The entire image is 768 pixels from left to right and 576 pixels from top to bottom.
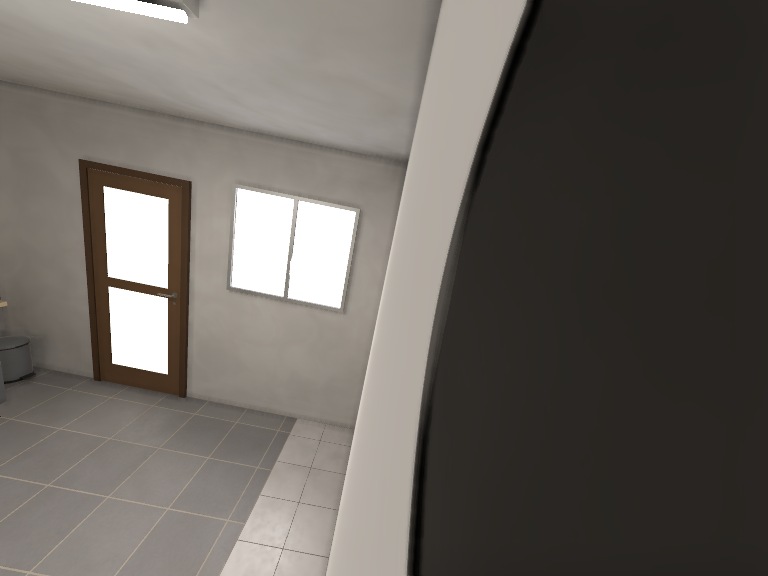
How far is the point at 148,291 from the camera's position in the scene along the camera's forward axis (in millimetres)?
2498

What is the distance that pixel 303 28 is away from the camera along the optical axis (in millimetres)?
762

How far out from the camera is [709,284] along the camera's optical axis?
0.294ft

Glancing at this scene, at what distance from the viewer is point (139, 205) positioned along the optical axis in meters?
2.326

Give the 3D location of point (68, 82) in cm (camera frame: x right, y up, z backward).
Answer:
(-209.6, 136.5, -181.9)

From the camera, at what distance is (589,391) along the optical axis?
128mm

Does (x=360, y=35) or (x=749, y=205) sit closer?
(x=749, y=205)

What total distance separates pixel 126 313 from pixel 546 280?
348.1cm

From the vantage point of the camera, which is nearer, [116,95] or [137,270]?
[116,95]

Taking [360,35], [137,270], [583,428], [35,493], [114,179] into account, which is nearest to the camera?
[583,428]

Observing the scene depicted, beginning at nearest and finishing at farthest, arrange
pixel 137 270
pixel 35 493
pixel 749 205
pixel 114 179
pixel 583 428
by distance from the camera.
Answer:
pixel 749 205
pixel 583 428
pixel 35 493
pixel 114 179
pixel 137 270

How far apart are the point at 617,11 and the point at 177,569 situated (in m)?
2.564

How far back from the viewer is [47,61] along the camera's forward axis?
1480 mm

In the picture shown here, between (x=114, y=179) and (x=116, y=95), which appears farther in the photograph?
(x=114, y=179)

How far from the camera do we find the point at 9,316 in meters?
2.643

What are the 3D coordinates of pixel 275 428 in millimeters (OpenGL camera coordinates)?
(-1029, -1333, -2599)

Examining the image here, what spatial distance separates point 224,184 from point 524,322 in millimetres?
2665

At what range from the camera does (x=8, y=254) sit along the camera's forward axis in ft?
8.182

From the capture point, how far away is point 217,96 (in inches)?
58.71

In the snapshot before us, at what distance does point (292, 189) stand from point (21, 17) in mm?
1384

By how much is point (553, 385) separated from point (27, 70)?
3170 mm

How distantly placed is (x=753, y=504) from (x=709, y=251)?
0.072 meters

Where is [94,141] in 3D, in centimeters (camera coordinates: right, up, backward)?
(-236.0, 119.4, -223.3)
